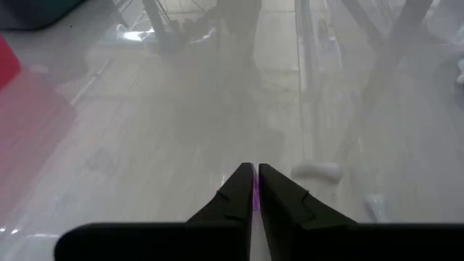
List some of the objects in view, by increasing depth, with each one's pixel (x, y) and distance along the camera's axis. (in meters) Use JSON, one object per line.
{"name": "white plastic piece", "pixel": [376, 202], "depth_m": 0.115}
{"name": "white plastic piece", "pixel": [332, 171], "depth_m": 0.126}

